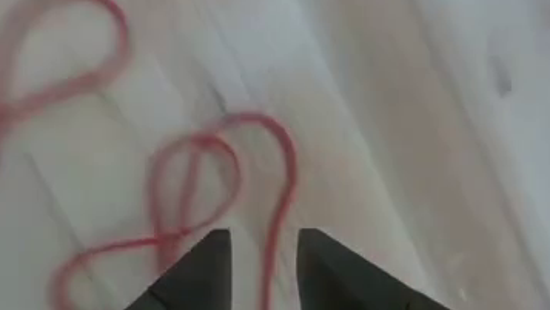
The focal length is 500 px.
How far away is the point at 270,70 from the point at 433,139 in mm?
56

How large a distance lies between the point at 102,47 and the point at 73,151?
3.0 centimetres

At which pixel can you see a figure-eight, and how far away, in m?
(184, 229), 0.142 m

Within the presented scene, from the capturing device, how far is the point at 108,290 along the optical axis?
0.137m

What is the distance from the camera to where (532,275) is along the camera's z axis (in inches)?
6.83

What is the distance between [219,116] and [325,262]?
6.8 centimetres

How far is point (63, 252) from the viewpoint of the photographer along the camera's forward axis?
0.134m

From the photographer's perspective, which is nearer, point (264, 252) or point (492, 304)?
point (264, 252)

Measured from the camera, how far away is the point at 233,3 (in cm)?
14.3

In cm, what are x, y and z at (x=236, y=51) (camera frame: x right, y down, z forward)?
(-1.1, -3.0, 14.4)

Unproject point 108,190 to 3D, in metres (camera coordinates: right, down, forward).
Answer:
(-0.047, 0.010, 0.136)

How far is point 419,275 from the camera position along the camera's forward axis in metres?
0.163

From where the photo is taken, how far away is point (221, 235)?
0.332ft

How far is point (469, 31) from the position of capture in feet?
0.535

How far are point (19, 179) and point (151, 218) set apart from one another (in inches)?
1.49

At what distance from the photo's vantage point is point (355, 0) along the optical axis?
0.501 ft

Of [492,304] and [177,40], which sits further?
[492,304]

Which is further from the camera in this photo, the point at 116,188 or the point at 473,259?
the point at 473,259
